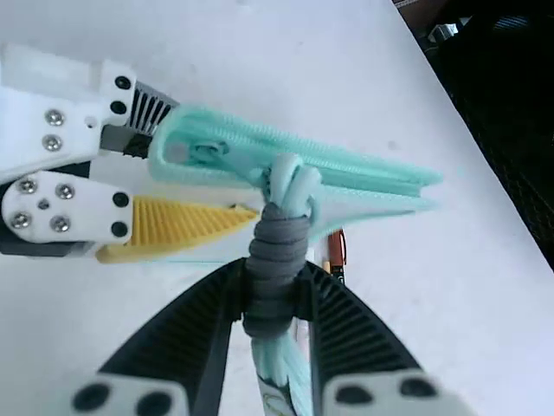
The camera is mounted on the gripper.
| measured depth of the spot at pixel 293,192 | 121 mm. |
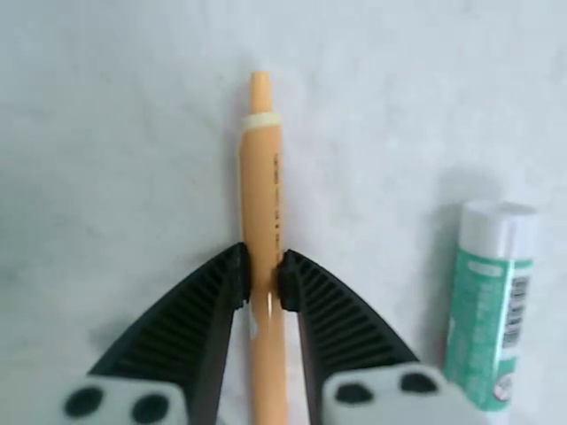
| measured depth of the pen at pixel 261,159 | 116 mm. |
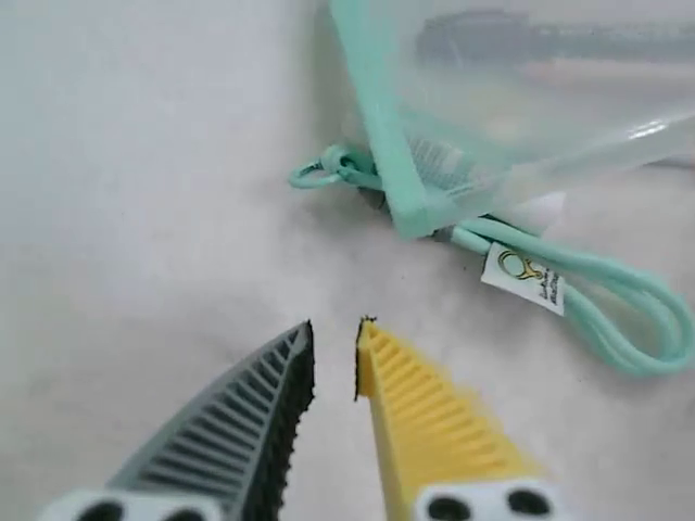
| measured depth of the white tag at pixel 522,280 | 173 mm. |
